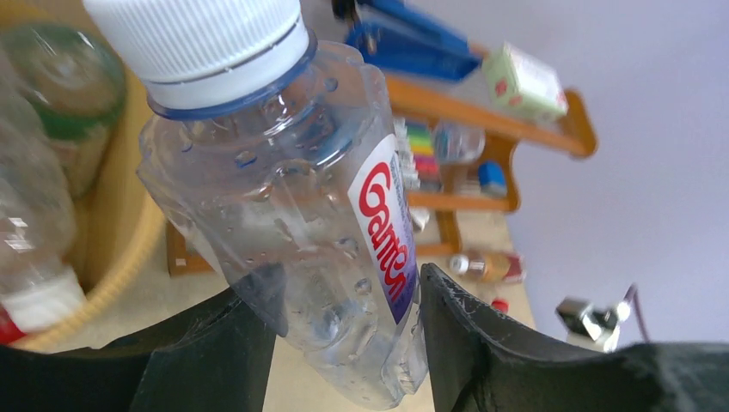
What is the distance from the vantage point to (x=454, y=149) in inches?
19.98

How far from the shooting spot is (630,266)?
71.7cm

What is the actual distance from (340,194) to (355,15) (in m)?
0.234

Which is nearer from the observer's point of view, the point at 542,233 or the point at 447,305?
the point at 447,305

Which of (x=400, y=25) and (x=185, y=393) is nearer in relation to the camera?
(x=185, y=393)

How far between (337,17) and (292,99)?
0.771 feet

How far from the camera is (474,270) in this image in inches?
27.04

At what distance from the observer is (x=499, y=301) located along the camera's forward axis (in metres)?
0.723

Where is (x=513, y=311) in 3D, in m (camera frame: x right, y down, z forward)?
(0.312, 0.220, 0.800)

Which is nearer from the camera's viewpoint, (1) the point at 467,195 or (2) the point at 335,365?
(2) the point at 335,365

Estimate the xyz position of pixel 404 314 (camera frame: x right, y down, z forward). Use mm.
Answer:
(11, 32, 114)

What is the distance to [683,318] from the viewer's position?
658mm

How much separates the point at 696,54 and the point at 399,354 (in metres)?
0.824

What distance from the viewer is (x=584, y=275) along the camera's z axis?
782 millimetres

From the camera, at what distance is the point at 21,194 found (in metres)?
0.172

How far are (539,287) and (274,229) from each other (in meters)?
0.903

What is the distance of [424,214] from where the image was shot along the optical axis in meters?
0.638

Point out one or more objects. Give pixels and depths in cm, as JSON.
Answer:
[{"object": "bottle", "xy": [301, 206], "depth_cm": 7.0}]
